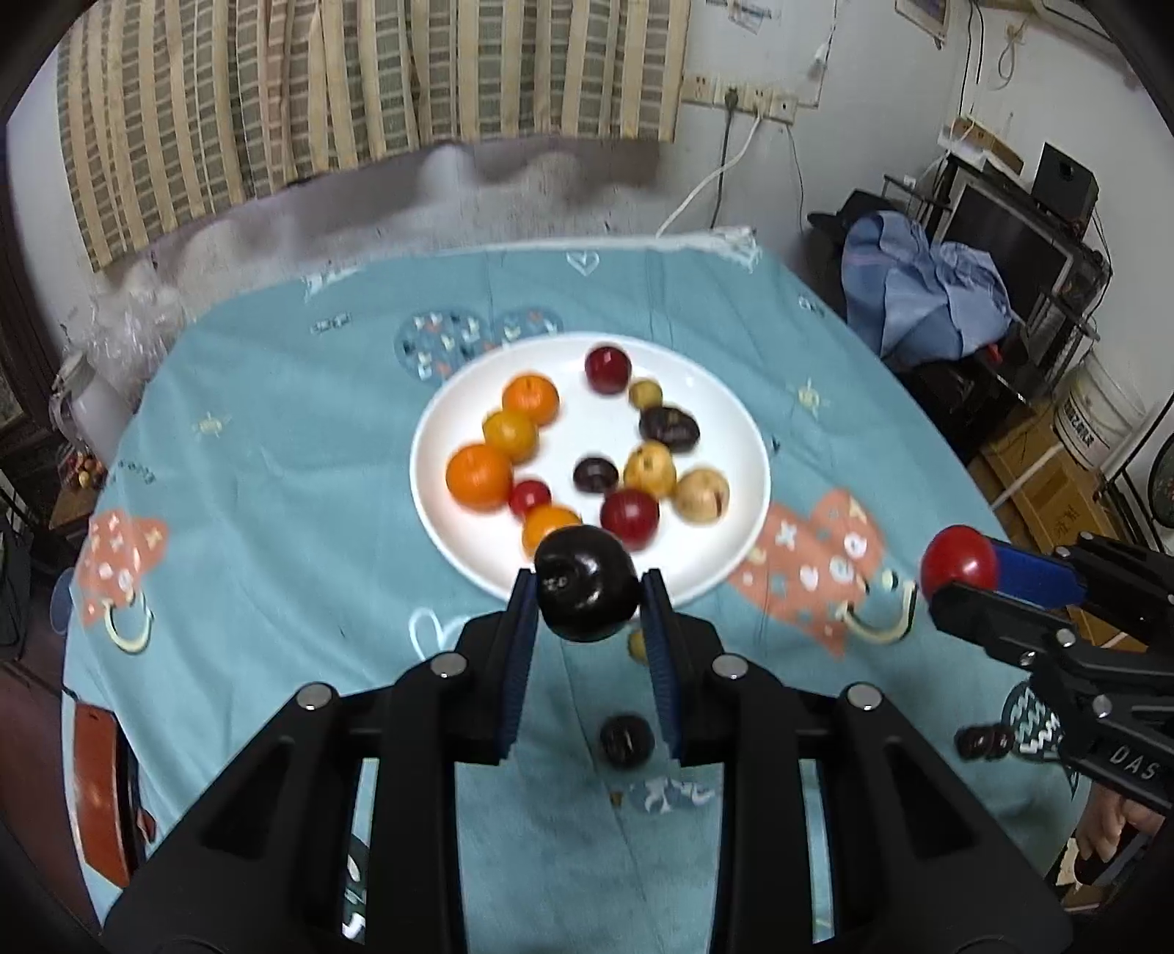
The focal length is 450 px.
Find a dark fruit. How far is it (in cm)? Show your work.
Pixel: (609, 369)
Edges: (603, 346), (613, 394)
Size in the image = √((613 − 603)² + (394 − 346)²) = 49 px
Real size ≈ 4.1 cm
Depth = focal length × real size / size in the image = 450 × 4.1 / 49 = 37.7 cm
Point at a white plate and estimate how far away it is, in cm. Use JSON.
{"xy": [483, 544], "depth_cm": 28.4}
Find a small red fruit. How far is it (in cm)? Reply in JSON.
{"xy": [527, 494], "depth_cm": 28.8}
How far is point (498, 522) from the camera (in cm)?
30.2
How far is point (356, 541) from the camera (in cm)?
28.7
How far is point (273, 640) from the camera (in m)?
0.231
